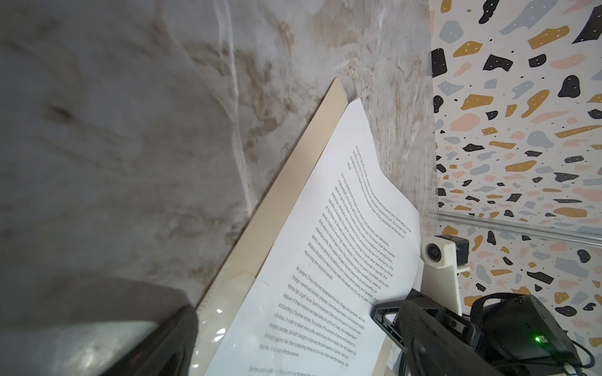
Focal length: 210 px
Between the spot at pixel (113, 28) and the spot at pixel (217, 29), the nearer to the camera turns out to be the spot at pixel (113, 28).
Between the spot at pixel (146, 201) and the spot at pixel (366, 13), the one more in the foreground is the spot at pixel (146, 201).
Seen from the camera, the spot at pixel (539, 227) lies at a depth of 72.9 centimetres.
The camera is separated from the spot at pixel (366, 106) by 20.8 centimetres.
The scene depth at the spot at pixel (360, 38) is 18.2 centimetres.
